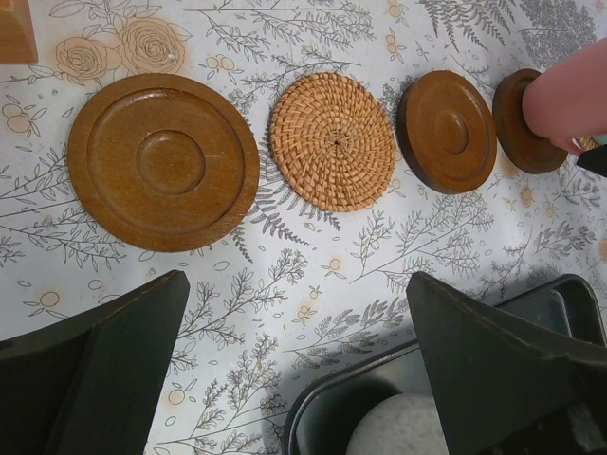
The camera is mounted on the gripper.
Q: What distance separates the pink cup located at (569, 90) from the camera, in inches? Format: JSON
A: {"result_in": 12.4}
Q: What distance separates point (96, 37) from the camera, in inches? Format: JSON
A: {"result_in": 8.6}
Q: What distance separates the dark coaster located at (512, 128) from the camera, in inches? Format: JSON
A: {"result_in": 14.1}
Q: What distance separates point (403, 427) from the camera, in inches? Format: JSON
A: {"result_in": 8.5}
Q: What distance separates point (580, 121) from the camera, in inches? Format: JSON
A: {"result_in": 12.6}
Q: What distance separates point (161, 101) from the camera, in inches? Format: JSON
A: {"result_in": 8.8}
